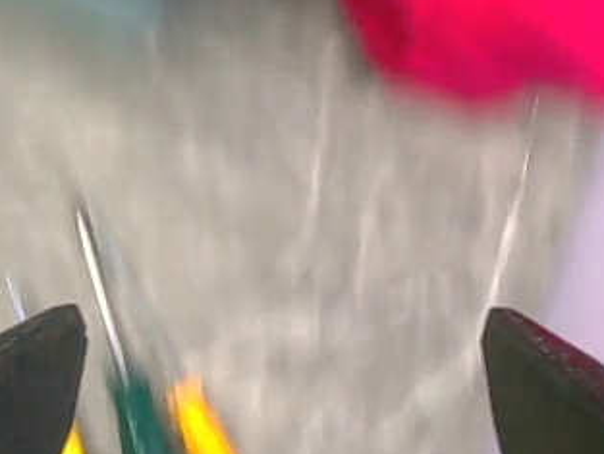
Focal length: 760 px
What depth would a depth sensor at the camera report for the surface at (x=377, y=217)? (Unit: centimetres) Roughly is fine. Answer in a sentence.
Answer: Seen from the camera, the surface at (x=377, y=217) lies at a depth of 39 centimeters.
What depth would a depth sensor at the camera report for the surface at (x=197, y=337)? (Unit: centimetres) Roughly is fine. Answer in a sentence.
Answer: Seen from the camera, the surface at (x=197, y=337) lies at a depth of 35 centimeters.
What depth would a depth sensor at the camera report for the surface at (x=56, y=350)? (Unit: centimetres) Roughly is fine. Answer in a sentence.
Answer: Seen from the camera, the surface at (x=56, y=350) lies at a depth of 13 centimeters.
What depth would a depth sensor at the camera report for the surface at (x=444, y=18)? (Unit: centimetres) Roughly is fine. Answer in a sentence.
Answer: Seen from the camera, the surface at (x=444, y=18) lies at a depth of 32 centimeters.
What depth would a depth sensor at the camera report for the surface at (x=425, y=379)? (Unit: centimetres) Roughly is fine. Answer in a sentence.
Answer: Seen from the camera, the surface at (x=425, y=379) lies at a depth of 41 centimeters.
